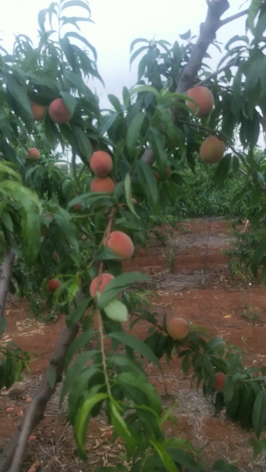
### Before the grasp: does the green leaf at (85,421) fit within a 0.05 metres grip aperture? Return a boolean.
true

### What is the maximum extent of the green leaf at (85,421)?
I'd put the green leaf at (85,421) at 0.15 metres.

